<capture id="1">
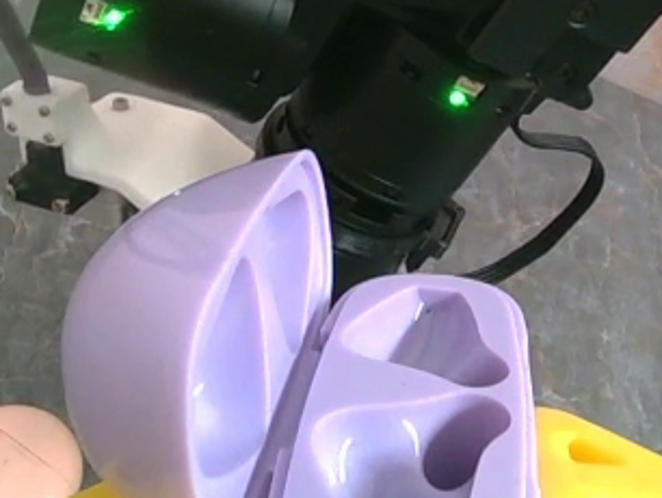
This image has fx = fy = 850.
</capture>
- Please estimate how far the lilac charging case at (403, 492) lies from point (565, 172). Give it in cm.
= 49.5
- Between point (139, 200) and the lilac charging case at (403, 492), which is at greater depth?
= point (139, 200)
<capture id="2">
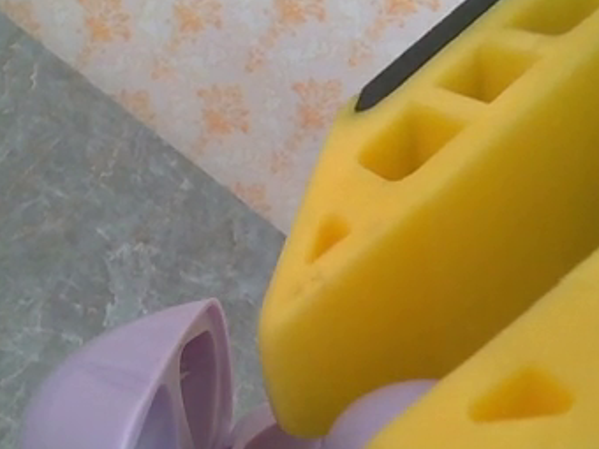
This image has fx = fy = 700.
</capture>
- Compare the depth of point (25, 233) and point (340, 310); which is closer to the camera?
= point (340, 310)
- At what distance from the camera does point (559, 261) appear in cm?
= 8.3
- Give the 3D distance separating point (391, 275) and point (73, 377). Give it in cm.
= 3.3
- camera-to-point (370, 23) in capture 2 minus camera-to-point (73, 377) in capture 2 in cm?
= 54.1
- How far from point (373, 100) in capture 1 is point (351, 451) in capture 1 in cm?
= 15.1
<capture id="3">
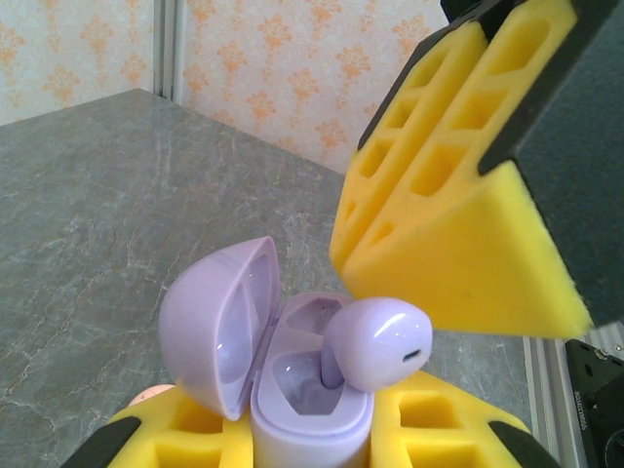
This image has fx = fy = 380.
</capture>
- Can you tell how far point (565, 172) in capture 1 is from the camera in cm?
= 54.0
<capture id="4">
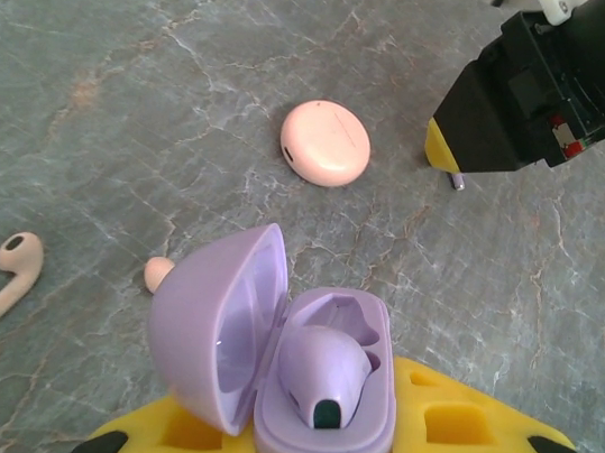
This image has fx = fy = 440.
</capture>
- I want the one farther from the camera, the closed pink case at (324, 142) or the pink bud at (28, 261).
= closed pink case
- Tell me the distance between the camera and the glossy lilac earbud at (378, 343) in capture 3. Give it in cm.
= 5.7
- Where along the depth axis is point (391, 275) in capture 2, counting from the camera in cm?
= 7.1
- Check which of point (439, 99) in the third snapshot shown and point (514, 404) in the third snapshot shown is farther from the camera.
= point (514, 404) in the third snapshot shown
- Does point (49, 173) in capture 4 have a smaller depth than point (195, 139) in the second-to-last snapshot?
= Yes
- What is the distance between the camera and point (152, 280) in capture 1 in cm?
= 6.4
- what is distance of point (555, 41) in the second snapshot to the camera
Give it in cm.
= 7.8
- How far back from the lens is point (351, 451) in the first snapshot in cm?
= 7.2
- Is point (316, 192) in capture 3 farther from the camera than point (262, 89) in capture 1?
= Yes
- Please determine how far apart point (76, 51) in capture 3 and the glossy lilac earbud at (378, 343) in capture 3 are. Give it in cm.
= 67.8
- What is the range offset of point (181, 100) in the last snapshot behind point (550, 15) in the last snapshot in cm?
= 3.6
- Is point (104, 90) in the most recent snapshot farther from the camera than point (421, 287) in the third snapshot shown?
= Yes
